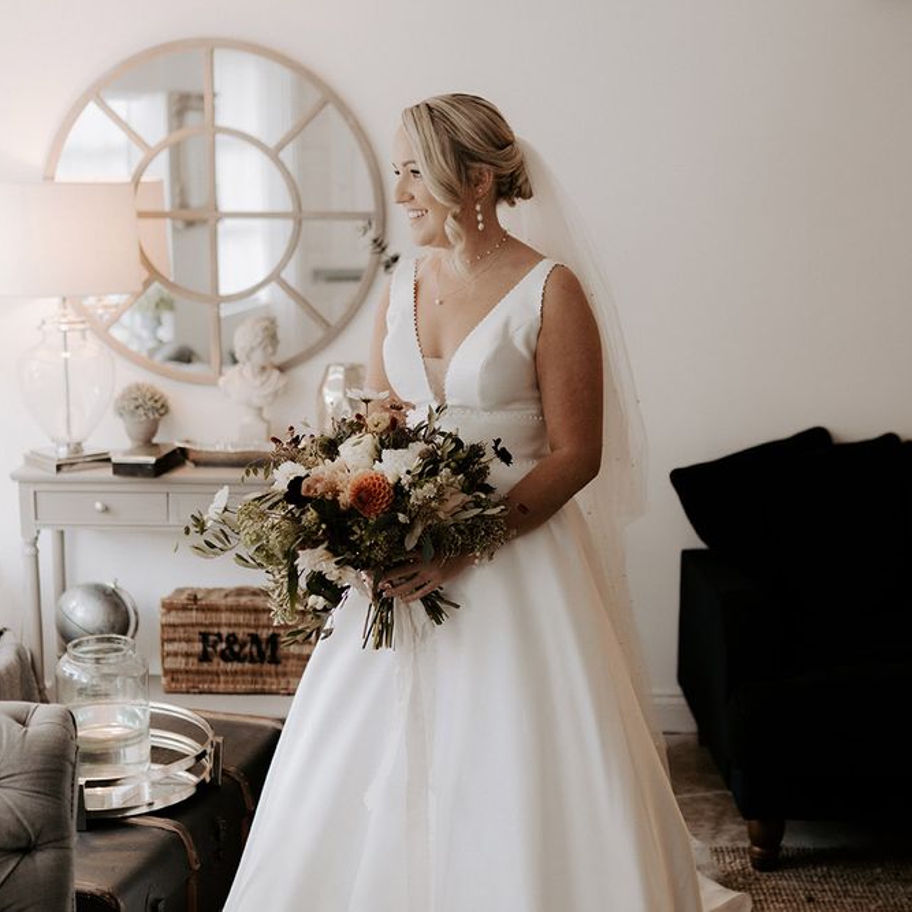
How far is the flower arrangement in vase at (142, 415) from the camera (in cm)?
405.9
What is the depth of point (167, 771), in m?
2.521
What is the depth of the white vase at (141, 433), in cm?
406.2
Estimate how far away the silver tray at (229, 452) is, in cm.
401.6
